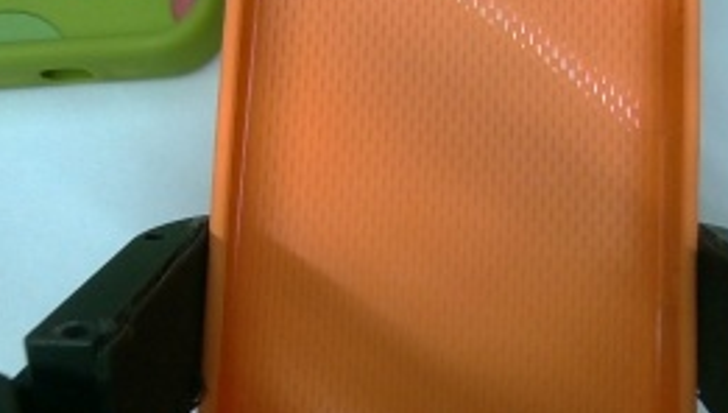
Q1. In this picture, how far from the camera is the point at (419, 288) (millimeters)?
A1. ~86 mm

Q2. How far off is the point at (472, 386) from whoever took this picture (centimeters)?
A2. ~8.3 cm

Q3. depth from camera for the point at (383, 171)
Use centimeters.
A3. ~8.8 cm

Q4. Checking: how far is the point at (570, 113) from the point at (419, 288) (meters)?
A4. ~0.034 m

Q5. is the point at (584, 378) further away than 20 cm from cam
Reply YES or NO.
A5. NO

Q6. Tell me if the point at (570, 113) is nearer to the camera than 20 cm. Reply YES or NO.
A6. YES

